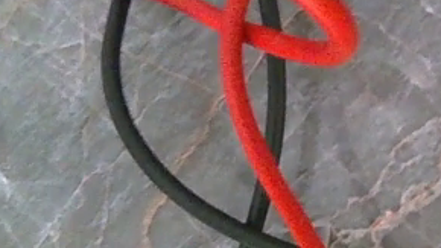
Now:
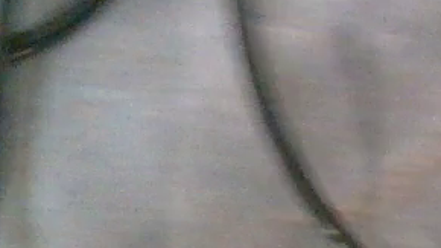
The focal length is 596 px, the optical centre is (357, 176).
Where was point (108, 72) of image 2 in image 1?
out of view
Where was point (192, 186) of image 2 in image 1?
out of view
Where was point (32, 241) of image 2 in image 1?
out of view
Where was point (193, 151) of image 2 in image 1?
out of view
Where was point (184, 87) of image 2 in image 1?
out of view
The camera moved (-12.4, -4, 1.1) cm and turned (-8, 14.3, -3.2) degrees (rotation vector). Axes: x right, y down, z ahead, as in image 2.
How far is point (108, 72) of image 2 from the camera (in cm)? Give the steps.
Match in image 1: out of view, so can't triangulate
Depth by eye ≈ 8.9 cm
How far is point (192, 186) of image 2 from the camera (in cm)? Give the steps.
Match in image 1: out of view, so can't triangulate
Depth by eye ≈ 9.1 cm
